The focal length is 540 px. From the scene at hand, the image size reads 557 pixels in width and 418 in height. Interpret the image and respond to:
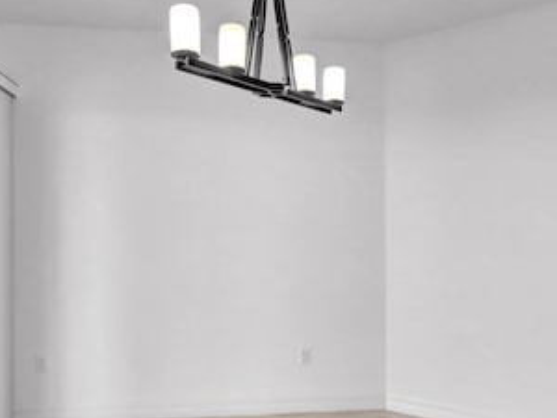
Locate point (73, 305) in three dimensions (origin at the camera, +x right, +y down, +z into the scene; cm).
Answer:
(-147, 70, 385)

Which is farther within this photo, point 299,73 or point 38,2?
point 38,2

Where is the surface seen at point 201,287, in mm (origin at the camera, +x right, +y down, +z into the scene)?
(-570, 588, 3979)

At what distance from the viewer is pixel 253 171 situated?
4.08 m

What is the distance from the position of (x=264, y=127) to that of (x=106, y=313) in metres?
1.79

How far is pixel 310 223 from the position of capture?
4.10m

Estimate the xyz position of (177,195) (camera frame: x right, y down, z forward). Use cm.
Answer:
(-74, -8, 399)

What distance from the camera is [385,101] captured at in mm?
4224

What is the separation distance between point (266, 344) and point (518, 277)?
1.85m

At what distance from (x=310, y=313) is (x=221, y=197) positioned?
1100 millimetres

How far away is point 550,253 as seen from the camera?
3.41 meters

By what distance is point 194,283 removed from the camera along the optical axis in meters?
3.97

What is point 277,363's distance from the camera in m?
4.00

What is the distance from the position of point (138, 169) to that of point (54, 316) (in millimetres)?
1207

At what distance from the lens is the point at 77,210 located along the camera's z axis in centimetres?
390

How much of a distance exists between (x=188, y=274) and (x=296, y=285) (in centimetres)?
81

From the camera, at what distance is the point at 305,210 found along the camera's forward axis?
4101 millimetres

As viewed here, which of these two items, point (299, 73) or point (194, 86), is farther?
point (194, 86)

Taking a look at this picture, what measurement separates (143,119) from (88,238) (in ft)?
3.12

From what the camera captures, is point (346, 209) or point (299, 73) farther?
point (346, 209)

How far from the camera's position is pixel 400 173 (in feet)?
13.5
